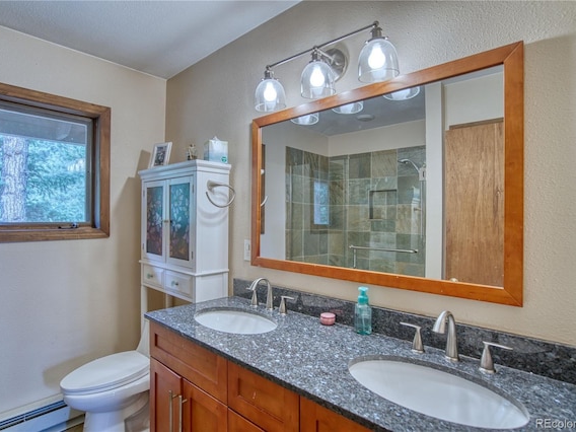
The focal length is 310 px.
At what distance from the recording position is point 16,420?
1722mm

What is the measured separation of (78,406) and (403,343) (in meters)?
1.59

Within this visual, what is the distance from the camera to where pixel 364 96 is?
135 cm

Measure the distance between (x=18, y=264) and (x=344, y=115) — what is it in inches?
80.2

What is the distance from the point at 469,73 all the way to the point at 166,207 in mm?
1675

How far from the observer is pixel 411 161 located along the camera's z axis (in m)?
1.25

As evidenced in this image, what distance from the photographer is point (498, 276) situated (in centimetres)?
103

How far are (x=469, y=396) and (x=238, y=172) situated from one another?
1.49 metres

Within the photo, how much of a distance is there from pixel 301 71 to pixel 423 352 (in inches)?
53.1

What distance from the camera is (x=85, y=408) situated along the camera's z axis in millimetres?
1538

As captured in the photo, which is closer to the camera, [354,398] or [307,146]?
[354,398]

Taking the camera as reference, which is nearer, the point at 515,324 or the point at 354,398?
the point at 354,398

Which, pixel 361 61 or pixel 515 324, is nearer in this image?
pixel 515 324

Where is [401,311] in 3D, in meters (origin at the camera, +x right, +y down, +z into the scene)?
(0.43, 0.37, 1.21)

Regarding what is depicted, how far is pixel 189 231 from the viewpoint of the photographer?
177 centimetres

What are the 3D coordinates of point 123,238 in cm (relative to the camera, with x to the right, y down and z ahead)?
(-122, 17, 225)

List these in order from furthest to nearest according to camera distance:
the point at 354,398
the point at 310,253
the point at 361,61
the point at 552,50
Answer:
the point at 310,253 → the point at 361,61 → the point at 552,50 → the point at 354,398

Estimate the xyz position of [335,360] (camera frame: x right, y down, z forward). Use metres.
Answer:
(0.15, 0.46, 1.01)

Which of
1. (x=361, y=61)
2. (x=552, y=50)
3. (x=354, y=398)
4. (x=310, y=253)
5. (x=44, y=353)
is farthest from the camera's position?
(x=44, y=353)

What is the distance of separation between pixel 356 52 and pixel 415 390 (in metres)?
1.32

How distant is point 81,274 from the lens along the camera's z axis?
204 centimetres

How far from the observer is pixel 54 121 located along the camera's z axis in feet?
6.62

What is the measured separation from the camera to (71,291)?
199 cm
